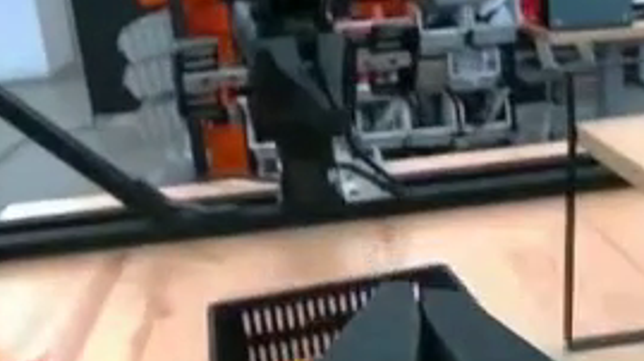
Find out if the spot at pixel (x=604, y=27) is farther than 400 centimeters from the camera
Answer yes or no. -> No
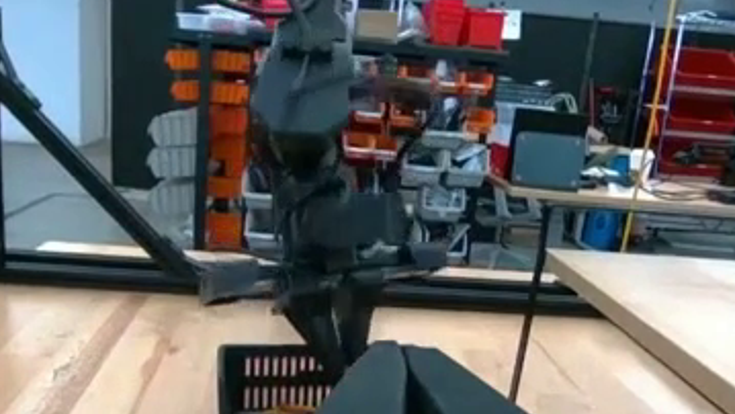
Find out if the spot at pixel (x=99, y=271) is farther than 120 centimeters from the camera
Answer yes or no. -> No
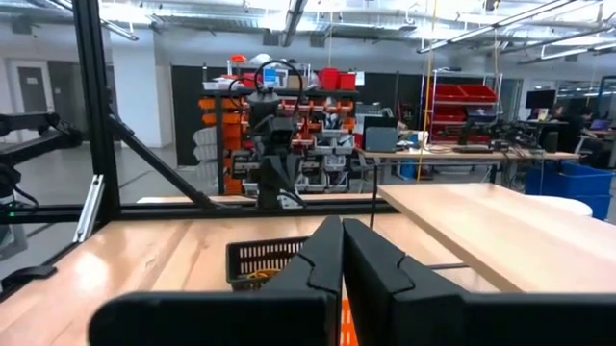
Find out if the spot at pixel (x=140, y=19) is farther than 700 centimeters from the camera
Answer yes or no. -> No
